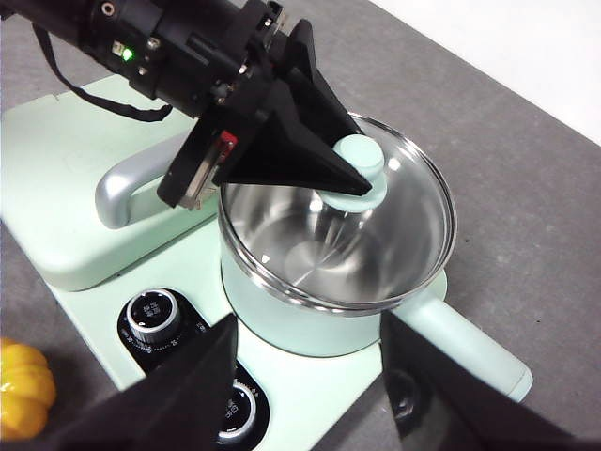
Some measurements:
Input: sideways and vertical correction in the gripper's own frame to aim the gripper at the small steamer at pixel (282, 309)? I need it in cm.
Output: left 1.6 centimeters, then down 6.8 centimeters
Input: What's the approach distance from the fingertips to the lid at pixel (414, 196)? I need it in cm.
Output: ~18.6 centimeters
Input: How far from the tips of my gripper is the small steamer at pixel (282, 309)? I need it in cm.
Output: ~13.4 centimeters
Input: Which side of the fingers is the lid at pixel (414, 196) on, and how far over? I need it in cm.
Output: right 7.6 centimeters
